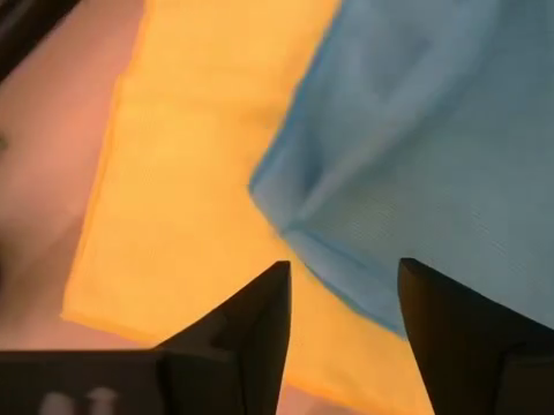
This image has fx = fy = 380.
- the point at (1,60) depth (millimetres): 241
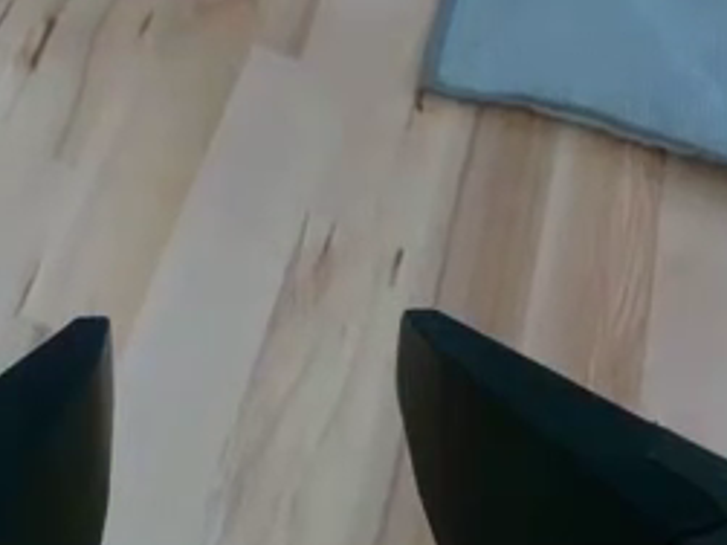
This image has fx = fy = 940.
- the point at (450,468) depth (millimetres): 96
